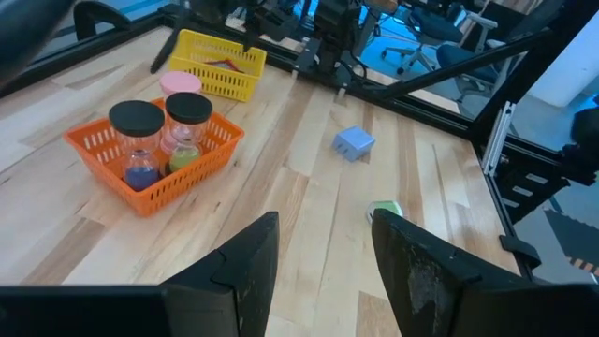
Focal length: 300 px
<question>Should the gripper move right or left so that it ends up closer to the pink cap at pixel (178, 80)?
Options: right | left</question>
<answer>left</answer>
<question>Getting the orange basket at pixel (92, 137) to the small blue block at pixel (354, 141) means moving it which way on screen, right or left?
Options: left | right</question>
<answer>right</answer>
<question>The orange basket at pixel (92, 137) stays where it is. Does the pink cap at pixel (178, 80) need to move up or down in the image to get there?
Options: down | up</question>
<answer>down</answer>
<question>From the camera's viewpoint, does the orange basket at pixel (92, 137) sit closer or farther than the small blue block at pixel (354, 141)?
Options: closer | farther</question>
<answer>closer</answer>
